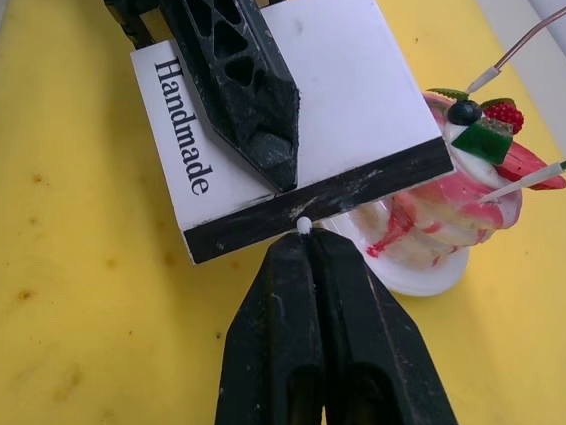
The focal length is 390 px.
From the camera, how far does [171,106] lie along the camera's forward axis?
12.4cm

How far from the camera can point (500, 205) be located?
0.591 feet

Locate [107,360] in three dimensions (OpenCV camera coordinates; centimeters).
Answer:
(-6.3, 5.3, 13.9)

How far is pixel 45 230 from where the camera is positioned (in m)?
0.148

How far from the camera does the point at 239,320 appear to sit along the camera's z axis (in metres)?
0.069

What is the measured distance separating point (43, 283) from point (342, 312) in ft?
0.402

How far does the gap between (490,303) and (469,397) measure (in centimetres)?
7.0

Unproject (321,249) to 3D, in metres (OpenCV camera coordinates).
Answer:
(0.008, 0.008, 0.083)

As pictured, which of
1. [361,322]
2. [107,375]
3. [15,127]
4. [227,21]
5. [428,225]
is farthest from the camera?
[428,225]

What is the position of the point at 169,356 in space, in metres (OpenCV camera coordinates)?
(-0.044, 0.055, 0.150)

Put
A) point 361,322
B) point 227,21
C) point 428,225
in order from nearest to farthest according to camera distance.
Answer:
1. point 361,322
2. point 227,21
3. point 428,225

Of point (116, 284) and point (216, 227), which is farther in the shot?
point (116, 284)

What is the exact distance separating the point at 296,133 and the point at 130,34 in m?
0.073

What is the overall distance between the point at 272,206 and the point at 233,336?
0.185 feet

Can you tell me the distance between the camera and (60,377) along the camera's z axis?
13.0 centimetres

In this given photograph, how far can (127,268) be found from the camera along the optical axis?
15.6 centimetres

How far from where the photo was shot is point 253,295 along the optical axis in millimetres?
74

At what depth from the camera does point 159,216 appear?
0.566ft

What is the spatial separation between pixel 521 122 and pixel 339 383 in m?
0.181

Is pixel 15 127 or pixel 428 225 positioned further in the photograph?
pixel 428 225

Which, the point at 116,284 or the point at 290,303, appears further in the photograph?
the point at 116,284

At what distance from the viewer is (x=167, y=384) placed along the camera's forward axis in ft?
0.476

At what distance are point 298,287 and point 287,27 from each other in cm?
9.3
